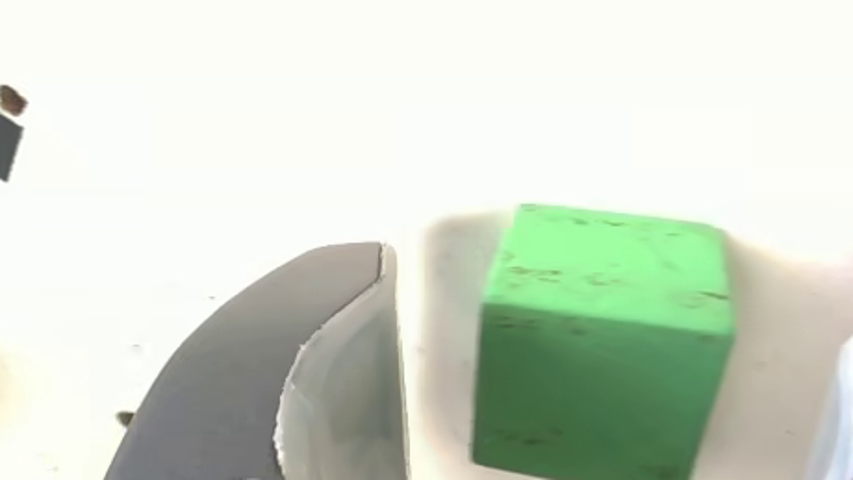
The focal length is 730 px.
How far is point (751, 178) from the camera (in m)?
0.137
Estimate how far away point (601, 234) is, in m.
0.141
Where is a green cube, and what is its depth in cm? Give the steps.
Location: (607, 308)
Opposite edges: (480, 322), (724, 371)
Size in pixels = sqrt((724 - 480)^2 + (371 - 322)^2) = 249 px
Physical size: about 4.1 cm
Depth = focal length * physical size / size in pixels = 730 * 4.1 / 249 = 12.0 cm
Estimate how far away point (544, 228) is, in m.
0.144
